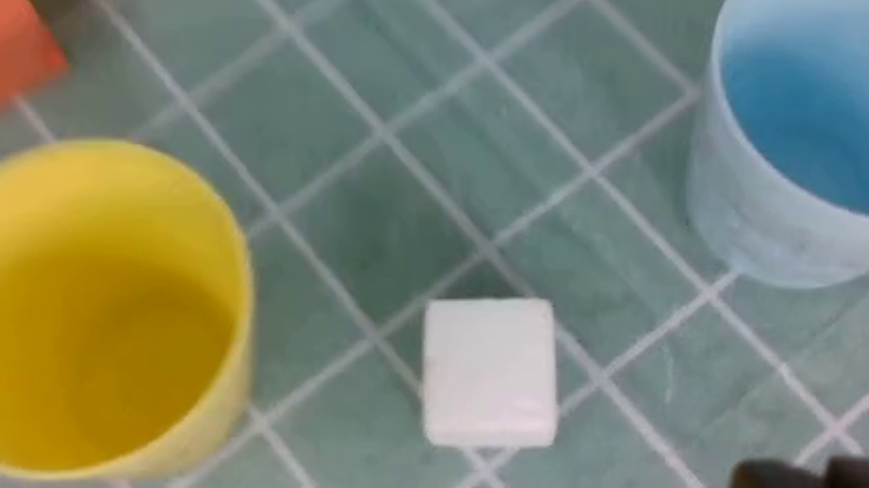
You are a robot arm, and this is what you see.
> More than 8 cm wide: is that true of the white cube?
no
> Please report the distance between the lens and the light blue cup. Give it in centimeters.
35.7
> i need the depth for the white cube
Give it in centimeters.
32.1
